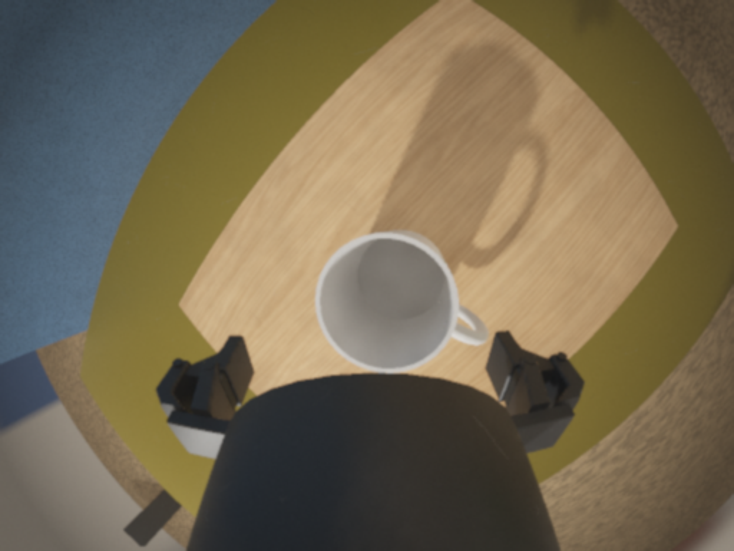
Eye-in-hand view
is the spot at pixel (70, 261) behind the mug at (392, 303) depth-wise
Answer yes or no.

Yes.

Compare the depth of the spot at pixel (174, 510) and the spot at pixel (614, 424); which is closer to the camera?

the spot at pixel (614, 424)

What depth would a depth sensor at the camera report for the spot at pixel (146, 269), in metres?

Roughly 0.356 metres.

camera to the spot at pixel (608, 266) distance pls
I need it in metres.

I'd estimate 0.237 metres.

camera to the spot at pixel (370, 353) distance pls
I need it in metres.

Depth: 0.204 metres.

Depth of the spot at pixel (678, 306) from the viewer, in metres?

Approximately 0.219 metres.

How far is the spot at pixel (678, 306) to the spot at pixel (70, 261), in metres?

1.055 metres or so.

